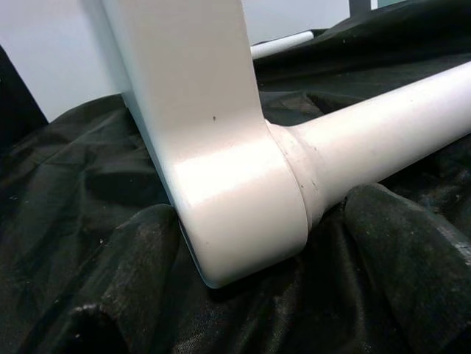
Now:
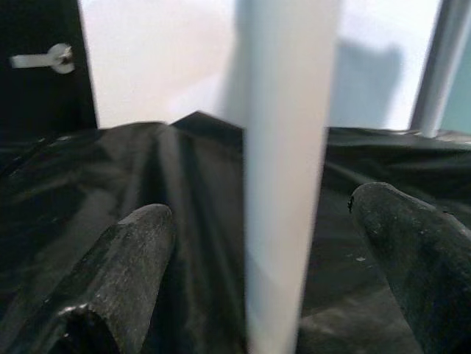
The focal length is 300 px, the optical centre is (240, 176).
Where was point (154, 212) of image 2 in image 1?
on the gripper
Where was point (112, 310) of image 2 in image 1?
on the gripper
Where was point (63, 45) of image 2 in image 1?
out of view
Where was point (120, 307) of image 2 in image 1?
on the gripper
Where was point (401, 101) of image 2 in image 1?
out of view
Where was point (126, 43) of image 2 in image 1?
out of view
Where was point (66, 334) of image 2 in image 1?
on the gripper
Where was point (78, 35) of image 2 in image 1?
out of view
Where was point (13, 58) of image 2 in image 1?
out of view
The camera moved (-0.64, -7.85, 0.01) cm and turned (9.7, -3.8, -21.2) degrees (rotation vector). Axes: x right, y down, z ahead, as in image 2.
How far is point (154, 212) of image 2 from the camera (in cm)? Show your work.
Same point in image 1: it moves with the camera, so can't triangulate
Estimated depth ~ 8.9 cm
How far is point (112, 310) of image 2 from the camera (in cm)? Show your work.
Same point in image 1: it moves with the camera, so can't triangulate
Estimated depth ~ 6.0 cm
